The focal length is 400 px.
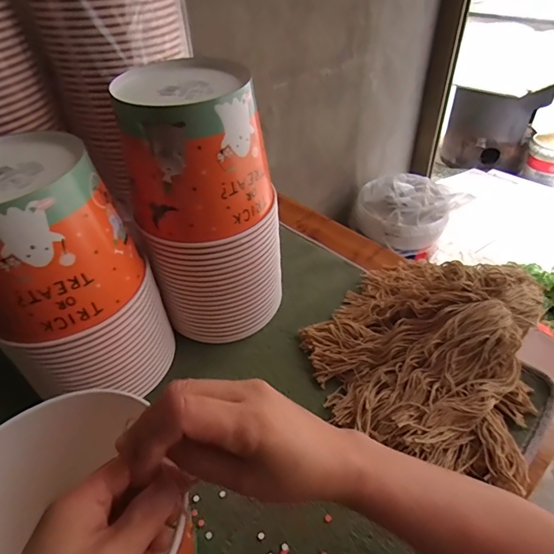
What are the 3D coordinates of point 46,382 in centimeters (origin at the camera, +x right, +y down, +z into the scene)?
(-23.0, 10.6, 40.4)

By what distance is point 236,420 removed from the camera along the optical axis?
8.44 inches

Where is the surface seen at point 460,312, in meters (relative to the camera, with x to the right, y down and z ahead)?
(0.195, 0.037, 0.429)

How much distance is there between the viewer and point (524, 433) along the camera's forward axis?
0.407 m

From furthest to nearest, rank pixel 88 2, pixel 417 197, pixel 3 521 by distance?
1. pixel 417 197
2. pixel 88 2
3. pixel 3 521

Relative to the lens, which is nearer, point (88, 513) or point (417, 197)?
point (88, 513)

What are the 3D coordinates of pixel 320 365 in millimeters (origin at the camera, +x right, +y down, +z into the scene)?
(50, 102, 468)

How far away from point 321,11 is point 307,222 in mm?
645

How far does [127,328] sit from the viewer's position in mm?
403

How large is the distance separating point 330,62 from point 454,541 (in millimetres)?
1152

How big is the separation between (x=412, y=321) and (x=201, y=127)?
11.75 inches

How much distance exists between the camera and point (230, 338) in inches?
20.09

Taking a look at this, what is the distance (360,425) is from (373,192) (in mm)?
1014

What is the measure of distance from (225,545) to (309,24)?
42.88 inches

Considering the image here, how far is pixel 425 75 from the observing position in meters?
1.410

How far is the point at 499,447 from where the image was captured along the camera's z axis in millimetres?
378

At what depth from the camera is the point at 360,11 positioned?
1.099 m

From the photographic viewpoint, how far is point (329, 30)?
1.057 metres

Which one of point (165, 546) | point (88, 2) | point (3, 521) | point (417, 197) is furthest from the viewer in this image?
point (417, 197)

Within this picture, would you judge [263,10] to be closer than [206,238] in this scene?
No

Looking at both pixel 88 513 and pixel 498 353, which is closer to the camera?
pixel 88 513

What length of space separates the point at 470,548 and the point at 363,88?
4.112 feet

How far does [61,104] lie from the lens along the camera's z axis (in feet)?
1.561
